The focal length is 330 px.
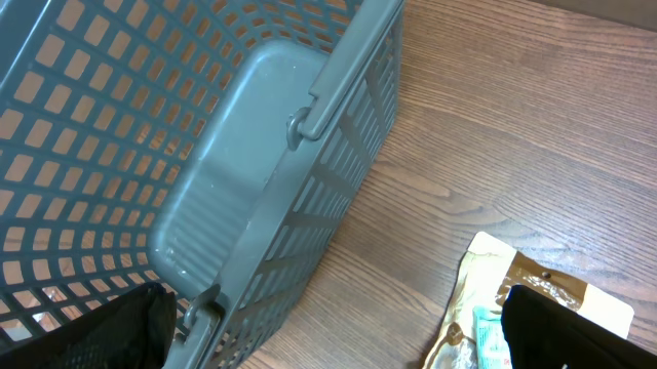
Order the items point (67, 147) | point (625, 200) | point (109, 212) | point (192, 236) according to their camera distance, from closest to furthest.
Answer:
point (67, 147) < point (625, 200) < point (109, 212) < point (192, 236)

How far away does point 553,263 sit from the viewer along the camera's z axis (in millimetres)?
349

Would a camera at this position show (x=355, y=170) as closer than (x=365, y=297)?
Yes

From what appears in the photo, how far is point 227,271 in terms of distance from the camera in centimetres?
15.5

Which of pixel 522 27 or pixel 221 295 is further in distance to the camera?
pixel 522 27

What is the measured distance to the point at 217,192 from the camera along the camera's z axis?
460 millimetres

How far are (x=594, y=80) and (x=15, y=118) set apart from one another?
56.6 centimetres

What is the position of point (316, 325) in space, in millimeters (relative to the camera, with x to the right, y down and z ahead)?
(-17, 172, 409)

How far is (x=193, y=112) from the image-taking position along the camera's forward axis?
429 millimetres

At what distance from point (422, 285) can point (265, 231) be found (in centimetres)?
28.1

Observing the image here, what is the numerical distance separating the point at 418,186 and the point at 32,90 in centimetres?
38.3

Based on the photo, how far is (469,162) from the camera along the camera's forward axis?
39.0cm

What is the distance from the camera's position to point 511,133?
38.2cm

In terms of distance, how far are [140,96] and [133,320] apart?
0.337 meters

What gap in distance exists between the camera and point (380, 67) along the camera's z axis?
22.6 cm

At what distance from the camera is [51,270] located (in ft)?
1.110

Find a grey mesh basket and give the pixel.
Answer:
[103, 123]

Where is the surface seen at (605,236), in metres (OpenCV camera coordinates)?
(0.283, 0.052, 0.340)
